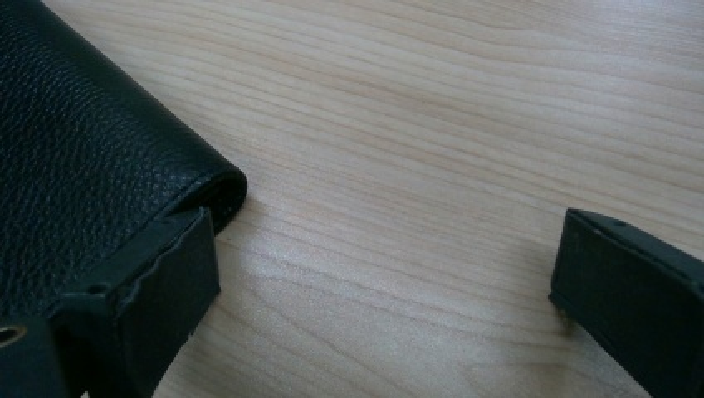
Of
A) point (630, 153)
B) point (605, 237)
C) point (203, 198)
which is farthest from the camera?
point (630, 153)

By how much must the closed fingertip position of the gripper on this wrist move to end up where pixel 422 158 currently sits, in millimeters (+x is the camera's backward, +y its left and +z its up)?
(-2, -14, 21)

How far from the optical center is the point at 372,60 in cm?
13.4

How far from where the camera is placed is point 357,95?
12.6 cm

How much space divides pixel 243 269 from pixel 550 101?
115 millimetres

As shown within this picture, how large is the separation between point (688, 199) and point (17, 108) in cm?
18.8

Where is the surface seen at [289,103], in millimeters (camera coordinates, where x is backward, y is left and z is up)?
(-124, 21, 33)

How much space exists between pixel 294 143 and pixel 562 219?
0.276ft

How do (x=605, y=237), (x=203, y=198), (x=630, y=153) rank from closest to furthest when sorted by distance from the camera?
1. (x=605, y=237)
2. (x=203, y=198)
3. (x=630, y=153)

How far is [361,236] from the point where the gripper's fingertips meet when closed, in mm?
12

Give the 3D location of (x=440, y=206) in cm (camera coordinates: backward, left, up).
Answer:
(-10.6, -2.7, -0.2)

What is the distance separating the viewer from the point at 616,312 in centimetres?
6.9

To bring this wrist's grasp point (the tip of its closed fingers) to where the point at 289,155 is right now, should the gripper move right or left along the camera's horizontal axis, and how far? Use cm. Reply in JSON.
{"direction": "left", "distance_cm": 2.8}

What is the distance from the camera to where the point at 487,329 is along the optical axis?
9.1 cm

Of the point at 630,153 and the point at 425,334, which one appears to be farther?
the point at 630,153

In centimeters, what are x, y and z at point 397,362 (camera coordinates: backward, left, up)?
(-8.8, -1.2, -4.0)

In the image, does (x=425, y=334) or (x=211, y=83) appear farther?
(x=211, y=83)

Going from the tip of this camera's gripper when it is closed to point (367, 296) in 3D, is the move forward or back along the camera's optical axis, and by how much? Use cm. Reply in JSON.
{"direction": "back", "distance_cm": 1.7}

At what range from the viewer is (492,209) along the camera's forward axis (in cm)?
10.6

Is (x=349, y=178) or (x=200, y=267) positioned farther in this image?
(x=349, y=178)

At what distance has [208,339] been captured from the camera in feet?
0.295

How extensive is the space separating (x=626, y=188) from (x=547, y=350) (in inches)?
2.28

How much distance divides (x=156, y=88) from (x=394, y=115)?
8.5cm

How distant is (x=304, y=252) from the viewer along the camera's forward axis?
10.0 centimetres

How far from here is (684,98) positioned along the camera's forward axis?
125 mm

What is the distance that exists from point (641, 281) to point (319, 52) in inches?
4.70

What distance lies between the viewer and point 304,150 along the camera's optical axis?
0.379ft
